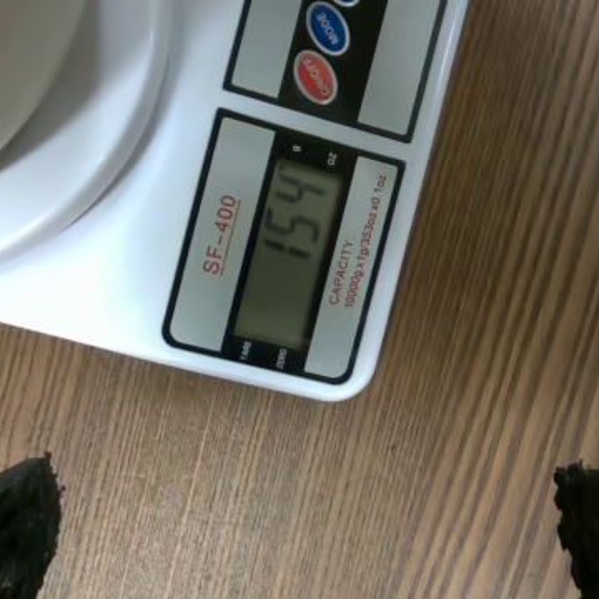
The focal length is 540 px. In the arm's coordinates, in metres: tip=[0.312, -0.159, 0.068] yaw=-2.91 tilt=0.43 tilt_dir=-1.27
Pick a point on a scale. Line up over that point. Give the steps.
Scale: pixel (188, 250)
Spot straight below the gripper: (328, 399)
Gap right in the picture ≈ -0.038 m
Gap up in the picture ≈ 0.046 m
Picture right, in the arm's axes = (cos(yaw), sin(yaw)) = (cos(-2.91), sin(-2.91)) = (-0.973, -0.230)
Picture up, in the arm's axes = (-sin(yaw), cos(yaw)) = (0.230, -0.973)
Move = gap right × picture right + gap up × picture up = -0.038 × (-0.973, -0.230) + 0.046 × (0.230, -0.973) = (0.048, -0.036) m
Goal = tip + move = (0.312, -0.159) + (0.048, -0.036) = (0.360, -0.195) m
Length of the move = √(0.048² + (-0.036)²) = 0.060 m
Lined up to begin with (within 0.02 m)? 0.060 ≥ 0.02, so no
